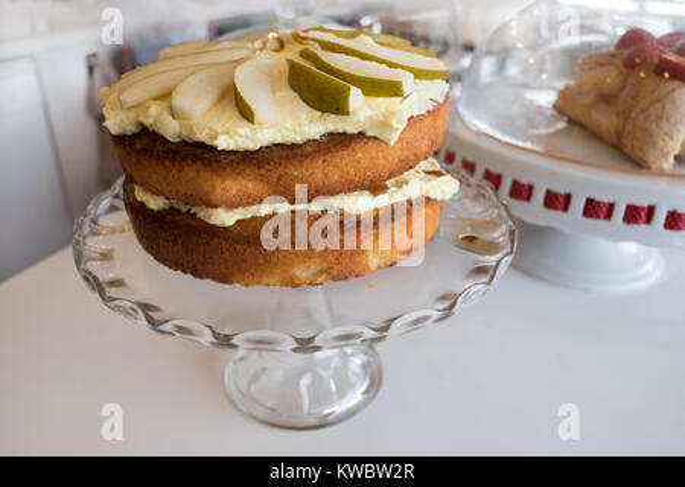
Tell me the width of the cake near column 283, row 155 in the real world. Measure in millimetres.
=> About 191 millimeters
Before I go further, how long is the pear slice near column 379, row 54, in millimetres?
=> About 98 millimeters
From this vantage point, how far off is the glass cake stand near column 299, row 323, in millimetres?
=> About 539 millimeters
